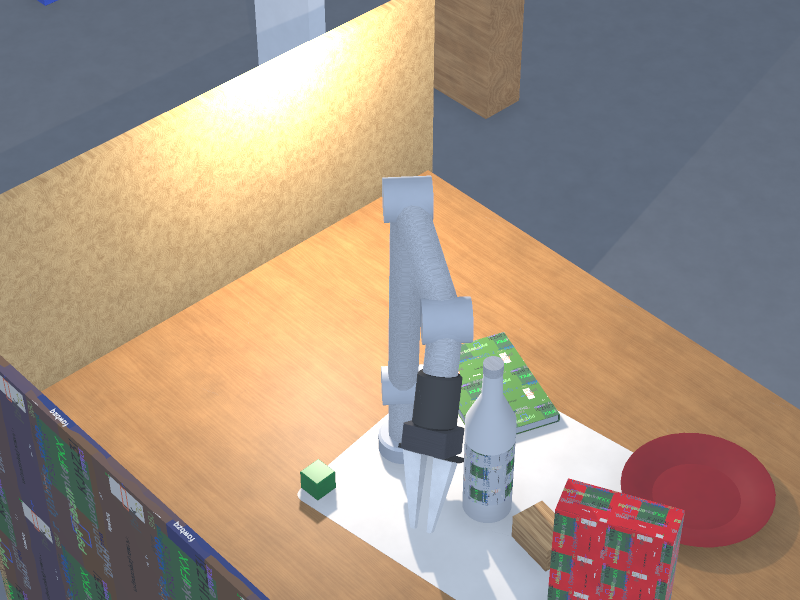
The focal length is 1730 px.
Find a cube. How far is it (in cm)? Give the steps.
Location: (318, 479)
Edge pixels: (304, 489), (331, 469)
Size in pixels = √((331 − 304)² + (489 − 469)²) = 34 px
Physical size ≈ 5.3 cm
Depth = focal length × physical size / size in pixels = 1730 × 5.3 / 34 = 269.7 cm
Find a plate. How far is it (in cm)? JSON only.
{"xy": [703, 486], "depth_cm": 269.8}
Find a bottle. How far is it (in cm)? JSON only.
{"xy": [489, 449], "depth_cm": 254.1}
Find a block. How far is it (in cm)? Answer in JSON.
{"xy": [535, 532], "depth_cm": 257.4}
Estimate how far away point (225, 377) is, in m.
2.89
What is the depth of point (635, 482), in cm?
269.1
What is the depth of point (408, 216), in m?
2.27
